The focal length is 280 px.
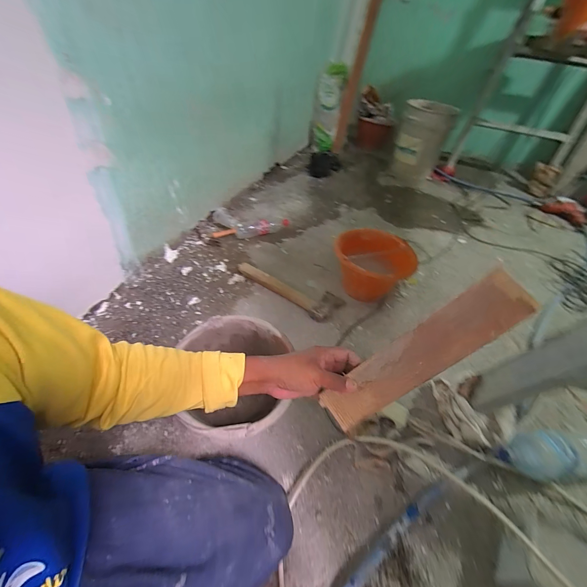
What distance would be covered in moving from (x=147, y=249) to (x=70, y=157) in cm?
32.4

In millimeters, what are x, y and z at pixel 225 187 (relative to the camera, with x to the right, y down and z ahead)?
(-327, -512, 1370)

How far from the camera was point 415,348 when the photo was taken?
389 mm

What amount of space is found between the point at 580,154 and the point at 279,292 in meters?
2.013

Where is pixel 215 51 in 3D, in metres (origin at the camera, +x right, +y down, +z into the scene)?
(-0.224, -0.692, 0.815)

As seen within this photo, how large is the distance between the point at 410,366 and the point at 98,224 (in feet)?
2.735

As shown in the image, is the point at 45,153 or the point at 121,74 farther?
the point at 121,74

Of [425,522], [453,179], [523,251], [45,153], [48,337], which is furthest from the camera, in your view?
[453,179]

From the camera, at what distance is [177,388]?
1.276 feet

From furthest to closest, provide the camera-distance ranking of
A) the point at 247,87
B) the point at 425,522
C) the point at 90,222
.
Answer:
1. the point at 247,87
2. the point at 90,222
3. the point at 425,522

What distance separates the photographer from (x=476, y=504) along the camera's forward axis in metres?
0.584

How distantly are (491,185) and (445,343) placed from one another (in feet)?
6.054

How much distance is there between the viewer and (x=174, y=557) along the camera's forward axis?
1.192 ft

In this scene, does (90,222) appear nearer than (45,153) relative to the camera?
No

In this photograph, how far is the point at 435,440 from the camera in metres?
0.643

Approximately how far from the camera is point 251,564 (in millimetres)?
377

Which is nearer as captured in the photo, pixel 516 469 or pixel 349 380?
pixel 349 380

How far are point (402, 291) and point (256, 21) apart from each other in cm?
90.4

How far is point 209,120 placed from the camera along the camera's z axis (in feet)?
3.551

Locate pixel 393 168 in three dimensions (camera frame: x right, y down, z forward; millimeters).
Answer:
(635, -799, 1816)

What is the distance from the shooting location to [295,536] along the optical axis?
0.532 m

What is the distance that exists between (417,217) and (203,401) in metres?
1.361

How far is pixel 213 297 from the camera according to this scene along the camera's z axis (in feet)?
3.003
